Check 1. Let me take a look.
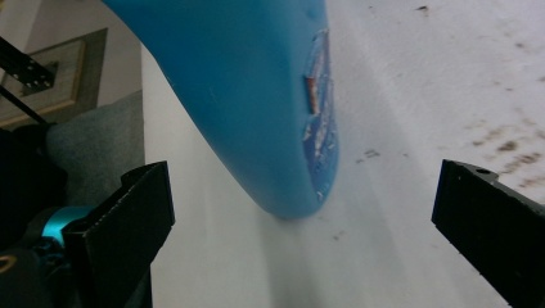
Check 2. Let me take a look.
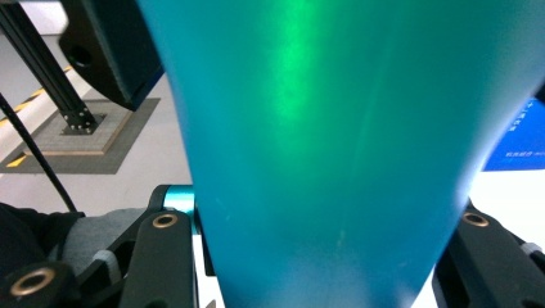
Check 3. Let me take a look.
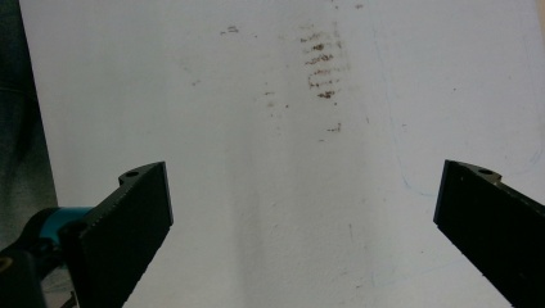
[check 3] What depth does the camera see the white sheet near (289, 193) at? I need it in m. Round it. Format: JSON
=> {"value_m": 0.25}
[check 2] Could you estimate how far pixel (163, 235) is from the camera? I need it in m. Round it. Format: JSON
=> {"value_m": 0.07}
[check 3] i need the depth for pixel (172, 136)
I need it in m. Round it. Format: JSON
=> {"value_m": 0.24}
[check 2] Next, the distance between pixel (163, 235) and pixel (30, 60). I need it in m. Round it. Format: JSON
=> {"value_m": 1.89}
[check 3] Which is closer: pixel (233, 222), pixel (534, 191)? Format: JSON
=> {"value": "pixel (233, 222)"}
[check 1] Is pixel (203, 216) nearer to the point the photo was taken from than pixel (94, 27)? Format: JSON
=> {"value": true}
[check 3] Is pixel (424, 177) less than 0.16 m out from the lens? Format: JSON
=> {"value": false}
